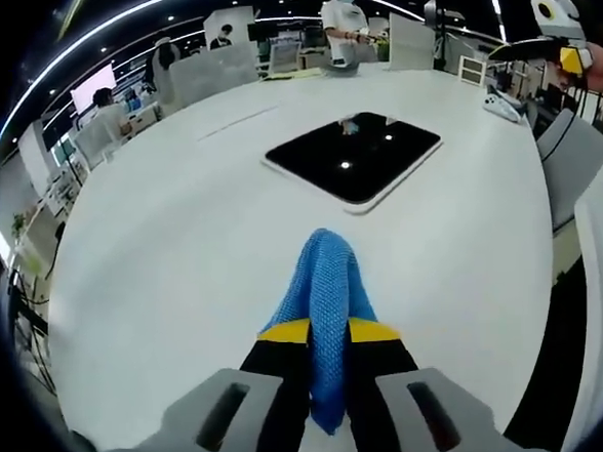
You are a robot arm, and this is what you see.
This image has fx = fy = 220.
[request] Which is nearer in depth, the white table at (187, 239) or pixel (284, 74)?
[reply] the white table at (187, 239)
[request] Less than 10cm from the camera: is that where pixel (361, 223) is?
[reply] no
[request] Taking the blue cleaning cloth at (325, 290) as the reference, how far behind it is pixel (383, 199) in depth? A rough figure will do.
[reply] 9cm
[request] distance the white table at (187, 239) and the blue cleaning cloth at (325, 290)
A rough figure will do.
[reply] 16cm
[request] Find the difference in distance from the camera, pixel (354, 136) versus pixel (337, 276). A rough figure will do.
[reply] 17cm
[request] Estimate depth: pixel (466, 203). A rough figure will do.
[reply] 18cm
[request] Camera distance of pixel (377, 269)? A rough figure will do.
[reply] 15cm
